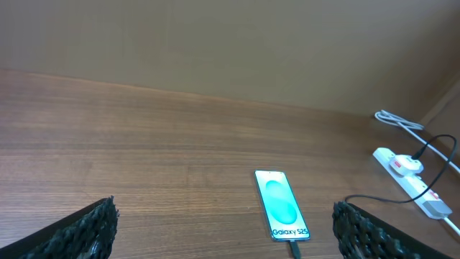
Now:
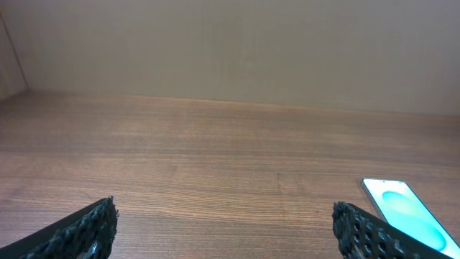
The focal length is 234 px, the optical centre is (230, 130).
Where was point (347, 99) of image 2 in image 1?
[258, 93]
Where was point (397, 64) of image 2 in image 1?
[298, 68]
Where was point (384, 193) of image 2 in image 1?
[267, 182]
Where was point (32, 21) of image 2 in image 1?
out of view
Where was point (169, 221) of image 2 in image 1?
hidden
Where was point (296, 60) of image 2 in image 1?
[216, 55]
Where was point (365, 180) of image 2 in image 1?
[257, 171]
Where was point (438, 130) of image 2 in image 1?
[320, 124]
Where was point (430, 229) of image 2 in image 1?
[289, 207]
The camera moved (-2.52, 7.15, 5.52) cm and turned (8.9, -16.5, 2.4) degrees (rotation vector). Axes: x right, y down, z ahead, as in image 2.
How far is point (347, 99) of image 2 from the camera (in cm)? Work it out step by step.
Same point in image 1: (258, 93)
Lens distortion: small
With the camera's turn undone = (258, 93) rotated by (-8.9, 16.5, -2.4) degrees = (329, 126)
Disparity in y = 126 - 99 = 27 px
Pixels from centre = 126 - 130 = -4 px
Depth = (focal length * move down - pixels from centre * move ahead) / disparity = (234 * 7.15 - (-4) * 5.52) / 27 = (1673.1 - (-22.08)) / 27 = 1695.18 / 27 = 62.8 cm
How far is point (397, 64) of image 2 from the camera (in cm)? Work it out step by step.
Same point in image 1: (298, 68)
Lens distortion: small
With the camera's turn undone = (298, 68) rotated by (-8.9, 16.5, -2.4) degrees = (374, 96)
Disparity in y = 96 - 64 = 32 px
Pixels from centre = 96 - 130 = -34 px
Depth = (focal length * move down - pixels from centre * move ahead) / disparity = (234 * 7.15 - (-34) * 5.52) / 32 = (1673.1 - (-187.68)) / 32 = 1860.78 / 32 = 58.1 cm
